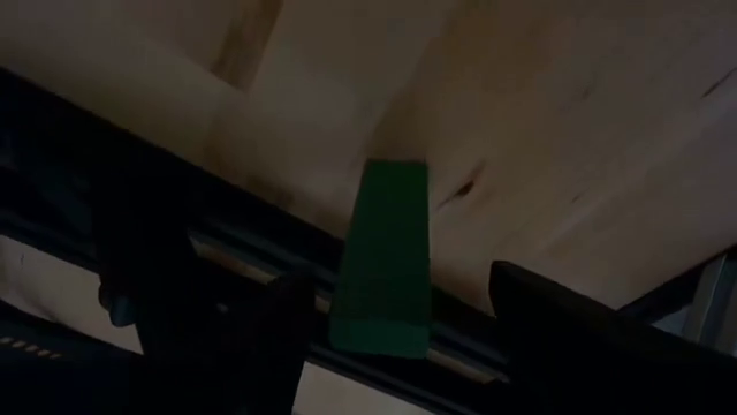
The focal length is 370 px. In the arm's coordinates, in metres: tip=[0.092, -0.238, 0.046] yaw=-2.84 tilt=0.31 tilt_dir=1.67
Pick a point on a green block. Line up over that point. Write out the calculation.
Green block: at (380, 307)
Where the gripper would land: (405, 275)
Gap right in the image ≈ -0.007 m
Gap up in the image ≈ 0.008 m (measured parallel to the ground, though from here the point appears below the landing spot)
Image right, in the arm's axes = (cos(yaw), sin(yaw)) = (cos(-2.84), sin(-2.84)) = (-0.955, -0.297)
Image up, in the arm's axes = (-sin(yaw), cos(yaw)) = (0.297, -0.955)
Move = gap right × image right + gap up × image up = -0.007 × (-0.955, -0.297) + 0.008 × (0.297, -0.955) = (0.009, -0.006) m
New position = tip + move = (0.092, -0.238) + (0.009, -0.006) = (0.101, -0.244) m
Length of the move = √(0.009² + (-0.006)²) = 0.011 m
Lined up before the move (within 0.02 m)? 0.011 < 0.02, so yes
